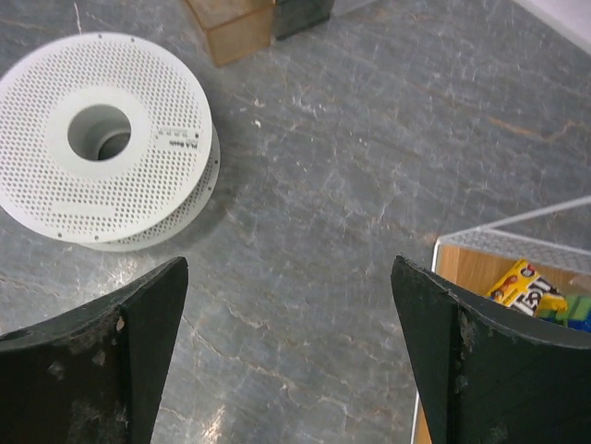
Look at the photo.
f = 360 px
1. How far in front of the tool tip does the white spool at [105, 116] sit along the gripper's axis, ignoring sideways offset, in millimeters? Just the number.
217
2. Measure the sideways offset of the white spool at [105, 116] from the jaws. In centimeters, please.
17 to the left
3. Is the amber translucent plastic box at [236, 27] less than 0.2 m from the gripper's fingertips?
no
